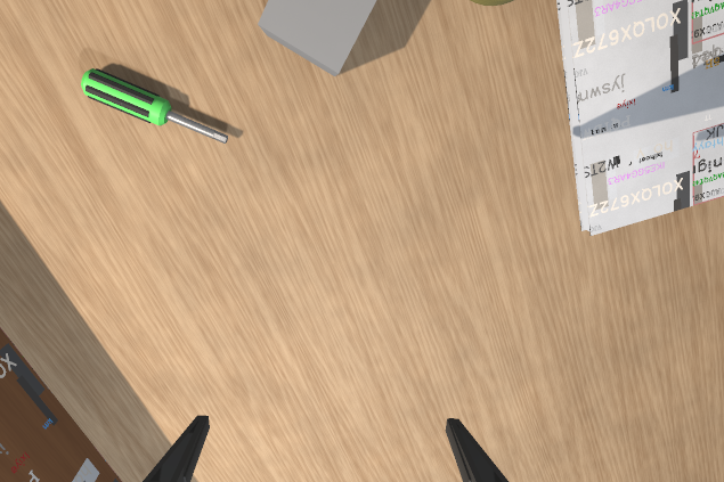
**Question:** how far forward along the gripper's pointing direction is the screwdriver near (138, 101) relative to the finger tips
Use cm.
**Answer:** 21.4

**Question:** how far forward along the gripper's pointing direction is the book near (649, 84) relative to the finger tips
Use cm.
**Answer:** 23.2

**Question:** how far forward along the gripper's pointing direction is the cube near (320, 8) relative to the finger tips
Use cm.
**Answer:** 18.2

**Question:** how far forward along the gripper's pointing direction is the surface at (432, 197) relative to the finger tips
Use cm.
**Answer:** 24.2

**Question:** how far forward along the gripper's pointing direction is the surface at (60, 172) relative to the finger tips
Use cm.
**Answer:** 23.2

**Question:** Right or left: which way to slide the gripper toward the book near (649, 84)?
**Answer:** right

